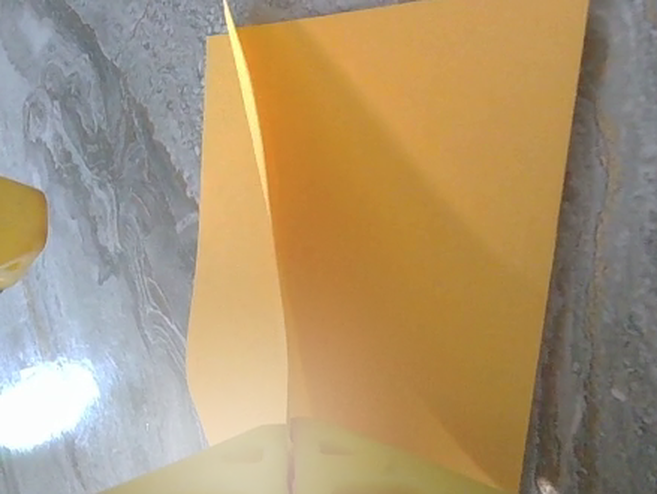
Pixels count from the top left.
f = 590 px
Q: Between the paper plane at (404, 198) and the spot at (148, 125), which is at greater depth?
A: spot at (148, 125)
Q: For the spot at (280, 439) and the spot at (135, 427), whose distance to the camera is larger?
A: spot at (135, 427)
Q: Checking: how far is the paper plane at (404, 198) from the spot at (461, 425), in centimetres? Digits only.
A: 4.0
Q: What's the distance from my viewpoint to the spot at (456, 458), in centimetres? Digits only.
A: 10.3
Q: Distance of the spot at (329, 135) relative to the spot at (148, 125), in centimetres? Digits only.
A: 7.9
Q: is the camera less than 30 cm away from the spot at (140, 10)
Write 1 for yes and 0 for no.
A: 1
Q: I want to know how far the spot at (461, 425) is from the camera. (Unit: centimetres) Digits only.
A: 10.2
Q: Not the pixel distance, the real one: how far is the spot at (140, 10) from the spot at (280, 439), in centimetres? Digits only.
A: 14.1
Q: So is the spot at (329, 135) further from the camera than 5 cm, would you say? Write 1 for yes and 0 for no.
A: 1
